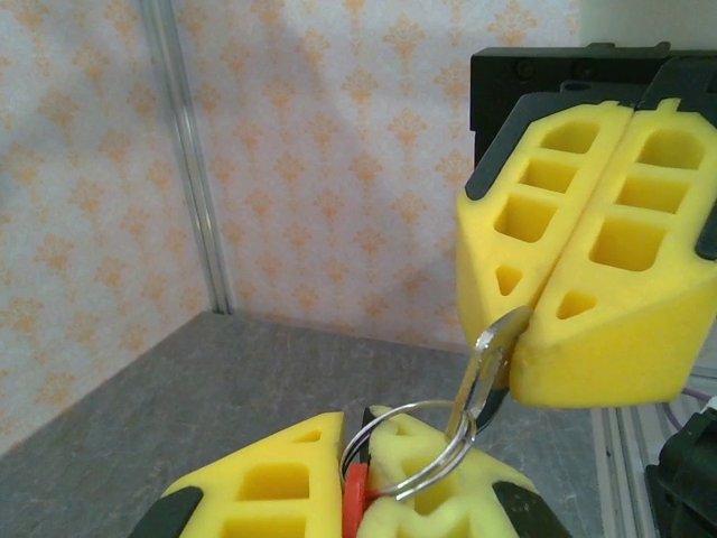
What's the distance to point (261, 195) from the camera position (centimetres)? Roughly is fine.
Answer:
approximately 80 cm
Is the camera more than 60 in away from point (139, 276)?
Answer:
no
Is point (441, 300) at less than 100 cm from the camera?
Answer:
yes
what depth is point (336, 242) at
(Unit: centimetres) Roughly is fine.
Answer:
approximately 78 cm
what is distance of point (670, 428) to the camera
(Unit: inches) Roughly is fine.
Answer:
approximately 21 in
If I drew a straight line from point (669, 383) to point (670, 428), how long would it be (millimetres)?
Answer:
approximately 581 mm
